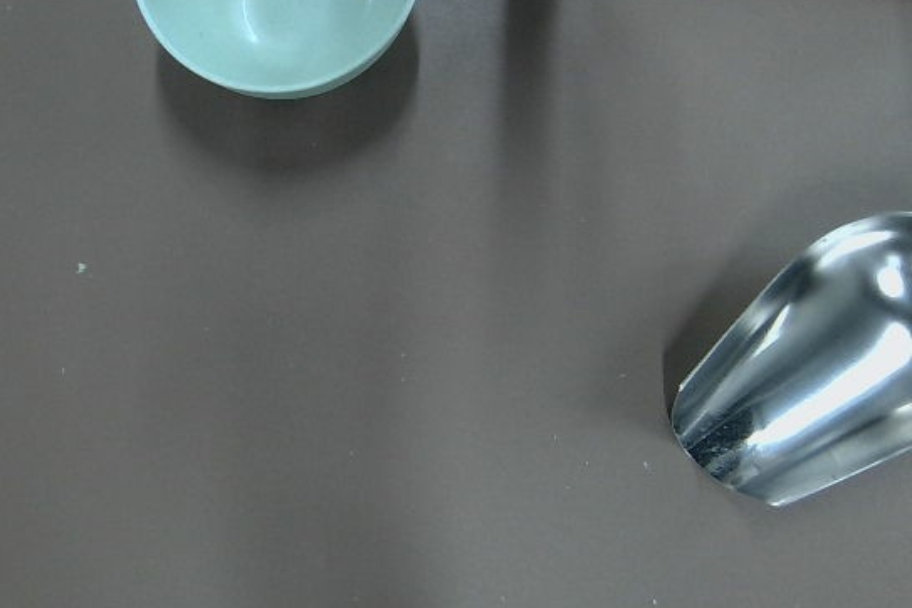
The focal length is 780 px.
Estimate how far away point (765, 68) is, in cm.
38.3
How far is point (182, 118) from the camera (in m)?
0.401
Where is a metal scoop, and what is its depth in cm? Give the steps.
Pixel: (798, 400)
Endpoints: (791, 262), (791, 501)
Size in pixels = 501 - 262 = 239 px
Physical size ≈ 10.6 cm
Distance = focal length · physical size / size in pixels = 780 · 10.6 / 239 = 34.6 cm
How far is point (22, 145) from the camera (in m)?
0.406
